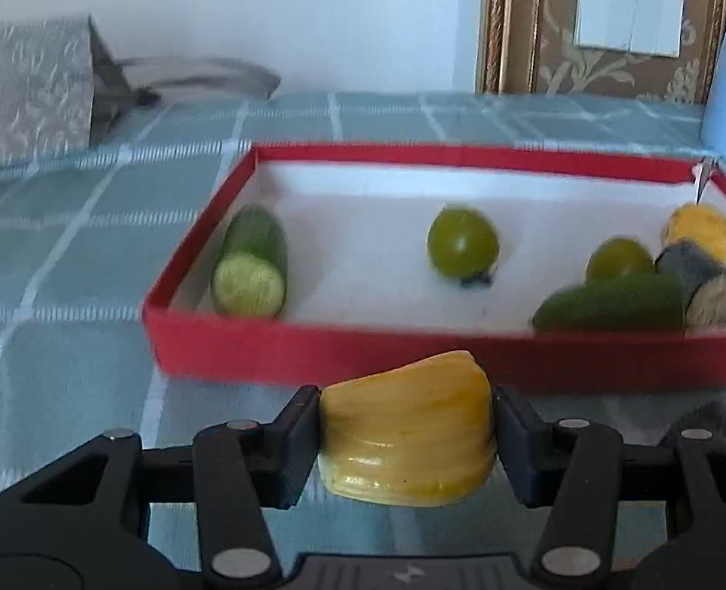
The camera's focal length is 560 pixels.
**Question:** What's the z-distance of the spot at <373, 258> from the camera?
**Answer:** Around 293 millimeters

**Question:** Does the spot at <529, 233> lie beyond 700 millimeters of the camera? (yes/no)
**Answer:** No

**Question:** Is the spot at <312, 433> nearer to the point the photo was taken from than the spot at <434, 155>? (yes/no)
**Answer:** Yes

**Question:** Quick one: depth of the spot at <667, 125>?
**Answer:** Around 528 millimeters

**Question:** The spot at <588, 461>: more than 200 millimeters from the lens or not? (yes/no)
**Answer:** No

